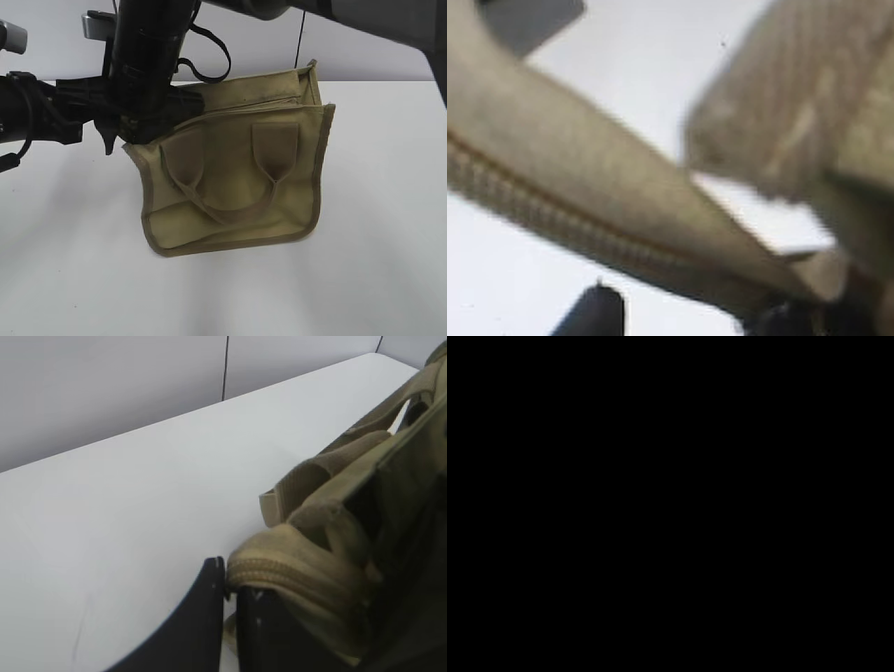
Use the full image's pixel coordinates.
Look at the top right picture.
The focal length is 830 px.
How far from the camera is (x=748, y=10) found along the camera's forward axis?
257mm

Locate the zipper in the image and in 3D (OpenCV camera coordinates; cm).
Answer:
(513,183), at (-1.5, 0.1, 8.2)

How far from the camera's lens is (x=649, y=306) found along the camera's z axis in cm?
29.4

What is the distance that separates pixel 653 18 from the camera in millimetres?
270

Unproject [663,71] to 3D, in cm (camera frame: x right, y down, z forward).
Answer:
(-0.2, -3.2, 27.3)

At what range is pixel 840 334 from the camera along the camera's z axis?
4.00 inches

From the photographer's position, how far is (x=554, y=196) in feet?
0.272

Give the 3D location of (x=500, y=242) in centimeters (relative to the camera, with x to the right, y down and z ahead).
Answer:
(-6.3, 2.8, 31.5)

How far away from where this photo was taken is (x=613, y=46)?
27.8 centimetres

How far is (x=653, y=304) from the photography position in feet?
0.961

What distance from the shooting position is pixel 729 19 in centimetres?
26.0
